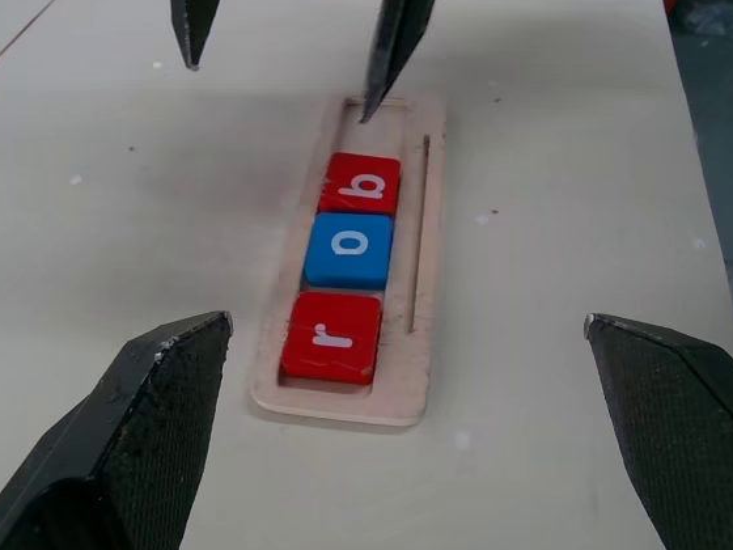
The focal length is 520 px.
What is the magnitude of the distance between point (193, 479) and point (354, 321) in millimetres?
97

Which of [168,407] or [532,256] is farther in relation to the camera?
[532,256]

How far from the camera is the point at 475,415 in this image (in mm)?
162

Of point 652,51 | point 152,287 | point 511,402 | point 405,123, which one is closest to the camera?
point 511,402

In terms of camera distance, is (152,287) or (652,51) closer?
(152,287)

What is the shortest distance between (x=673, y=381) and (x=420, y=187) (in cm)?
15.2

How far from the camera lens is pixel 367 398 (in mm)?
162

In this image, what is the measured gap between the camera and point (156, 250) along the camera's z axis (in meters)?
0.202

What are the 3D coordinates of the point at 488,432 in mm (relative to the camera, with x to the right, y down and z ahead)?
(38, 49, 158)

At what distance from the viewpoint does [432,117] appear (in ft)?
0.797

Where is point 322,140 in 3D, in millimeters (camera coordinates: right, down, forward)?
(-20, -60, 234)

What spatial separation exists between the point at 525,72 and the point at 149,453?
265 mm

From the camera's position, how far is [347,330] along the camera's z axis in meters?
0.170

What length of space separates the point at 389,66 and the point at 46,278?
151mm

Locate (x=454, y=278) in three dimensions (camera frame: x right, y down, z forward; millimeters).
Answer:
(33, 1, 193)

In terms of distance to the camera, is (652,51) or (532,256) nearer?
(532,256)

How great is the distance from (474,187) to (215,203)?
11.0cm

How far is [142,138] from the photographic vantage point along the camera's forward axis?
0.244m

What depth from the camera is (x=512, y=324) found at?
181mm

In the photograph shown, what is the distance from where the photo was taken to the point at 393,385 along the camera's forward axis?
16.4cm

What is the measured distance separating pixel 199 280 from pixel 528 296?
0.399 ft

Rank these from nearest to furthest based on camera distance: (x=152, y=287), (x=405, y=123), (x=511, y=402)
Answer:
(x=511, y=402) → (x=152, y=287) → (x=405, y=123)

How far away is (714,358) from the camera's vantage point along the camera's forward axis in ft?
0.239
